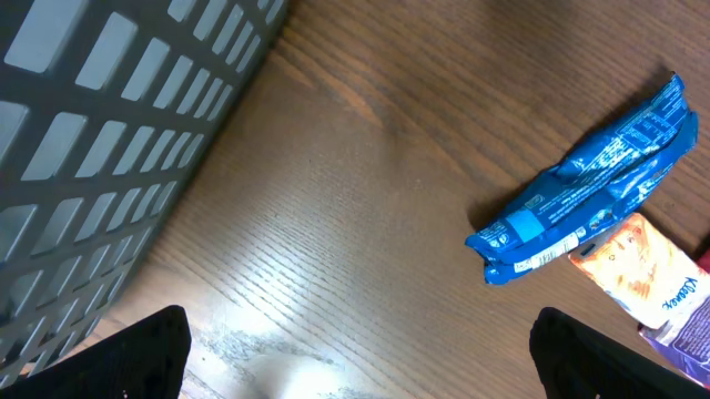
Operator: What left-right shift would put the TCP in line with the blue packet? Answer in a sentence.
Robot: With respect to the gripper tips, the lateral displacement of the blue packet is 16.9 cm right.
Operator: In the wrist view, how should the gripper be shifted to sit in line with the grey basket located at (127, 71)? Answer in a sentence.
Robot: To line the gripper up with the grey basket, it should move 8.5 cm left and 5.7 cm up.
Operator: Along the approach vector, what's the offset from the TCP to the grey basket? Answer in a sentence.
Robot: The approach depth from the fingertips to the grey basket is about 6.9 cm.
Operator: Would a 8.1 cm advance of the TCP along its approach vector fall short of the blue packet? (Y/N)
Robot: Y.
